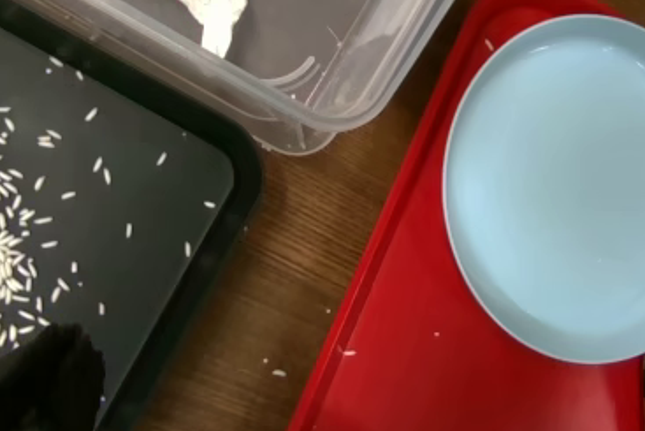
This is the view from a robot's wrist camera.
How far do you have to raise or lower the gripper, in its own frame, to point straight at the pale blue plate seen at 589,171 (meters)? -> down 0.078 m
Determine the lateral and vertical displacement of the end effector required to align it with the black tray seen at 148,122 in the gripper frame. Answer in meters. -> left 0.102 m, down 0.029 m
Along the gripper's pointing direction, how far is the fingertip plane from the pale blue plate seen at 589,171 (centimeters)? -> roughly 21.4 cm
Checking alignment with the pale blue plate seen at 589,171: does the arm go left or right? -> right
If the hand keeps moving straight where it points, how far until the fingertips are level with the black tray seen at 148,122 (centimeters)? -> roughly 16.7 cm
